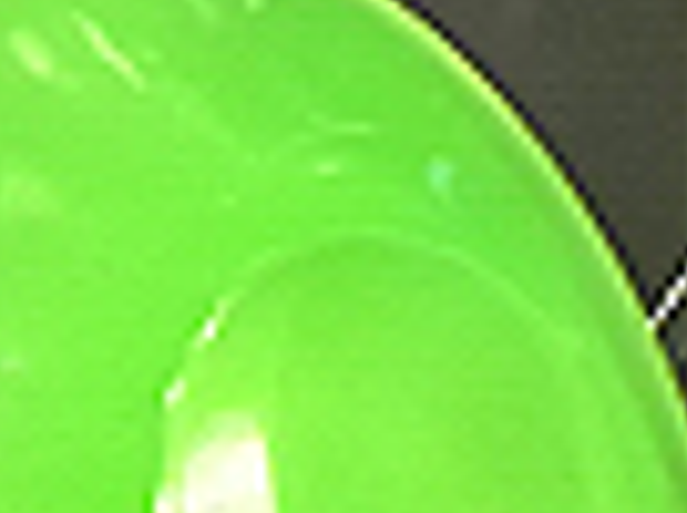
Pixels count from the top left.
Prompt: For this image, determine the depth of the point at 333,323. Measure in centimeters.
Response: 17.5

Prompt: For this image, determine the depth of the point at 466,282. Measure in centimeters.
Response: 15.7

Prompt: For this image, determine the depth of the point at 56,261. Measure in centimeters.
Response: 18.6

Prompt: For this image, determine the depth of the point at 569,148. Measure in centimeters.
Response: 42.1

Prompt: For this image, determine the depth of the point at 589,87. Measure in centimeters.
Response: 41.6

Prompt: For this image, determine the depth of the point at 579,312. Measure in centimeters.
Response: 12.6

